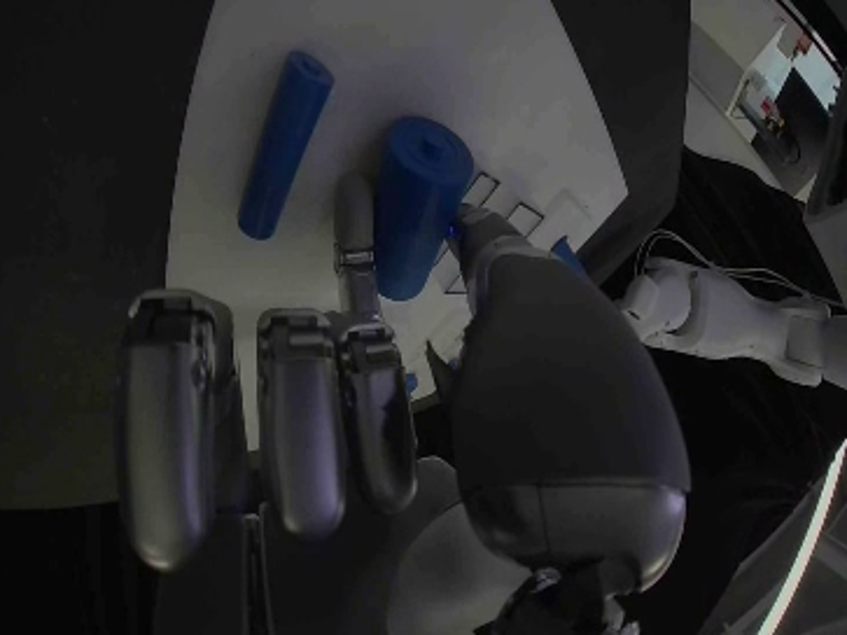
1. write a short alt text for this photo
a robot hand reaches over a white table, with a thick blue cylinder between its finger and thumb and a thinner one nearby.
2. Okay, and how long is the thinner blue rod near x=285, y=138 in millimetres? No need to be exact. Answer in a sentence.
I'd say 50 millimetres.
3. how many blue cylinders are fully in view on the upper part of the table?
there are two of them.
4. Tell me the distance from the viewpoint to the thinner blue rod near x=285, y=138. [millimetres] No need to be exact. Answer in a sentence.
It's 80 millimetres away.
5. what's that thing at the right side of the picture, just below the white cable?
it looks like a white robot arm or hand against the dark background.
